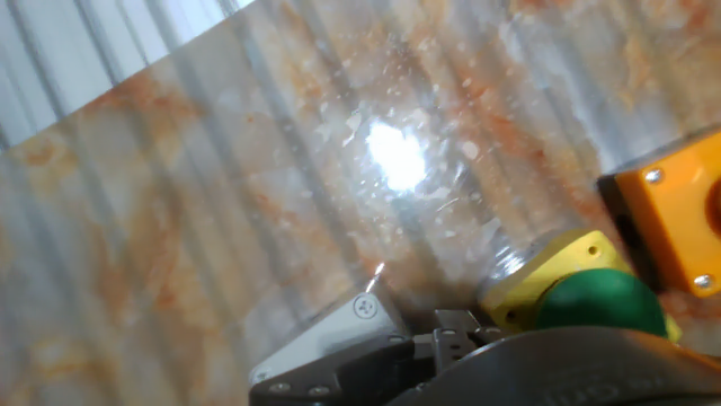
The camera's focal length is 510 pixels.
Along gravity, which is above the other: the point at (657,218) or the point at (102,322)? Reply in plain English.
The one that's higher is the point at (657,218).
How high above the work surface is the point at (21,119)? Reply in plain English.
The point at (21,119) is 0.0 cm above the work surface.
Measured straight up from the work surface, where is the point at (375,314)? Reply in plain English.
Relative to the work surface, the height of the point at (375,314) is 8.3 cm.
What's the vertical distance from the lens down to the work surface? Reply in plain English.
The lens's height over the work surface is 33.2 cm.
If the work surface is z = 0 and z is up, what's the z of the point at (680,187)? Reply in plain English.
The point at (680,187) is 6.3 cm above the work surface.
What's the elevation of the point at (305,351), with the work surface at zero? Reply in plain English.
Relative to the work surface, the height of the point at (305,351) is 8.4 cm.
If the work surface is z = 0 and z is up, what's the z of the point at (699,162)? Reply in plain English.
Measured up from the work surface, the point at (699,162) is at 6.3 cm.
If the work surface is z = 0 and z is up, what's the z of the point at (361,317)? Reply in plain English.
The point at (361,317) is 8.3 cm above the work surface.
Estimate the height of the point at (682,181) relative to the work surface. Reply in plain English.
Measured up from the work surface, the point at (682,181) is at 6.3 cm.
